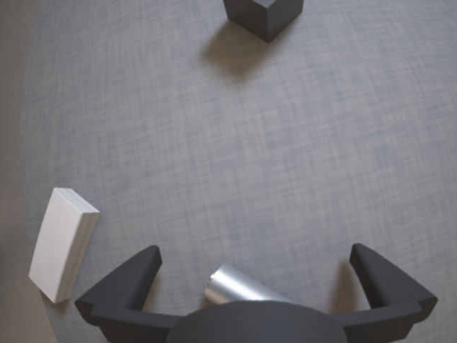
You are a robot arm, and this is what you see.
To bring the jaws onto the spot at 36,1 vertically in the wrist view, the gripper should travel 0.19 m up.
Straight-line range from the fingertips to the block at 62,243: 0.12 m.
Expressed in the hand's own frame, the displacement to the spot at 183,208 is 0.04 m left, 0.01 m up and 0.02 m forward.
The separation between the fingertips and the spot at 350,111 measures 0.09 m.
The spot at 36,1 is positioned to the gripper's left.
